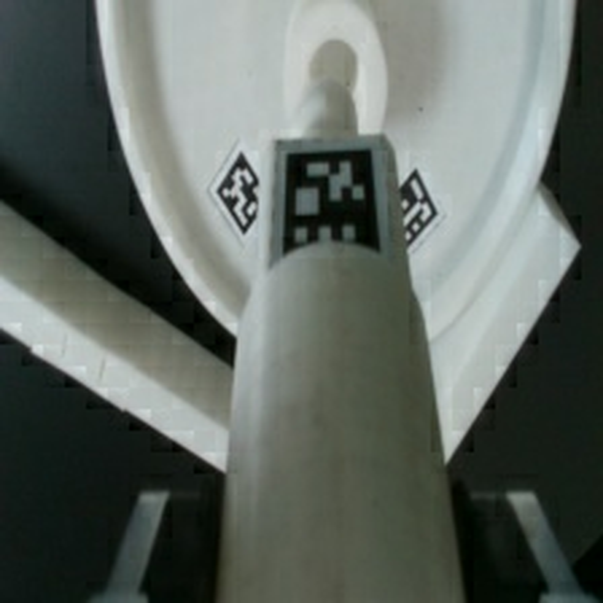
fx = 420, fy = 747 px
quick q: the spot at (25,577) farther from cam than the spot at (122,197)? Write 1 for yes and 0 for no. 1
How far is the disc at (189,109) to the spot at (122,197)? 5.3 centimetres
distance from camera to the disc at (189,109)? 21.0 centimetres
